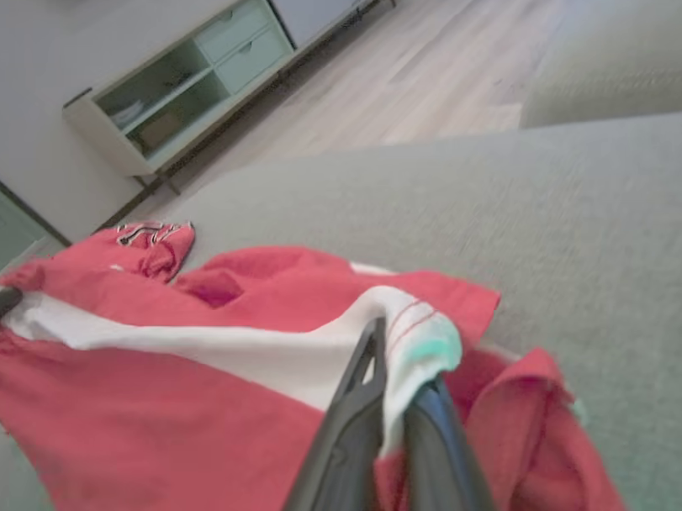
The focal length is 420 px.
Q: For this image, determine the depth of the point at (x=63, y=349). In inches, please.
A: Somewhere near 8.9 inches.
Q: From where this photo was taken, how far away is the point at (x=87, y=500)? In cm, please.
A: Approximately 16.6 centimetres.
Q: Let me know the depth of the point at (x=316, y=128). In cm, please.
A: 179.1 centimetres from the camera.
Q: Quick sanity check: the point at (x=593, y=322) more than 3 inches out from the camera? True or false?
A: True.
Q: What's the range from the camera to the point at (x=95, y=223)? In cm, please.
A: 214.8 centimetres.
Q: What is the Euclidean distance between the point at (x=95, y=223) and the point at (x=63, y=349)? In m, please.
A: Just about 2.194 metres.
